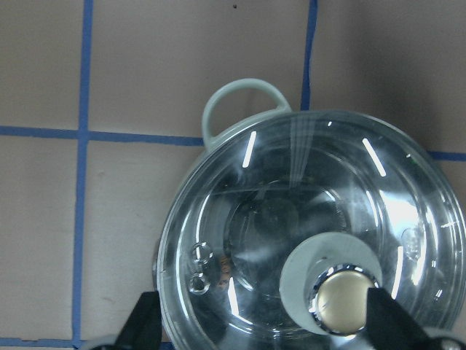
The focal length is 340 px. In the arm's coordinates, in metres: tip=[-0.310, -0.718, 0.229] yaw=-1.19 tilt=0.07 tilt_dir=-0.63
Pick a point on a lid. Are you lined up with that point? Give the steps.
Lid: pixel (223, 244)
Where the gripper would land: (237, 223)
Offset right in the image ≈ -0.014 m
Offset up in the image ≈ -0.020 m
Image right, in the arm's axes = (cos(yaw), sin(yaw)) = (cos(-1.19), sin(-1.19)) = (0.372, -0.928)
Image up, in the arm's axes = (-sin(yaw), cos(yaw)) = (0.928, 0.372)
Move = offset right × image right + offset up × image up = -0.014 × (0.372, -0.928) + (-0.020) × (0.928, 0.372) = (-0.024, 0.006) m
Target = tip + move = (-0.310, -0.718) + (-0.024, 0.006) = (-0.334, -0.712) m
Length of the move = √((-0.024)² + 0.006²) = 0.025 m
Lined up (within 0.02 m)? 0.025 ≥ 0.02, so no
